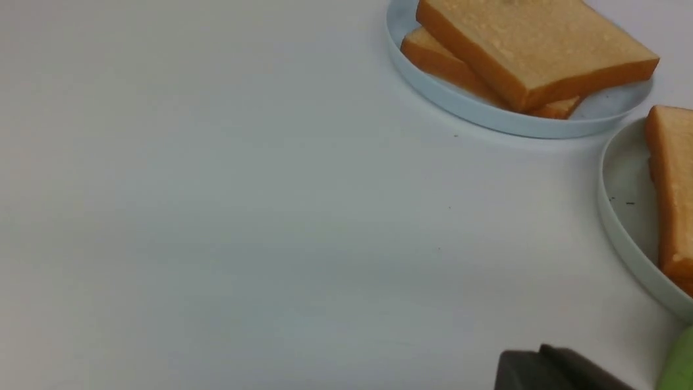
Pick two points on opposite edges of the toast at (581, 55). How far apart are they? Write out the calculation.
True span ≈ 13.0 cm
Edges: (456, 55), (657, 55)
Apparent span = 657 − 456 = 201 px
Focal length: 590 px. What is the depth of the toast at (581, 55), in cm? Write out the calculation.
Distance = focal length × true span ÷ apparent span = 590 × 13.0 ÷ 201 = 38.2 cm
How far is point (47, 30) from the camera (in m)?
0.39
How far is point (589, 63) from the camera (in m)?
0.37
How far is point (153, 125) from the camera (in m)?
0.34
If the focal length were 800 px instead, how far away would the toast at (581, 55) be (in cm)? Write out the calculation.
Distance = focal length × true span ÷ apparent span = 800 × 13.0 ÷ 201 = 51.7 cm
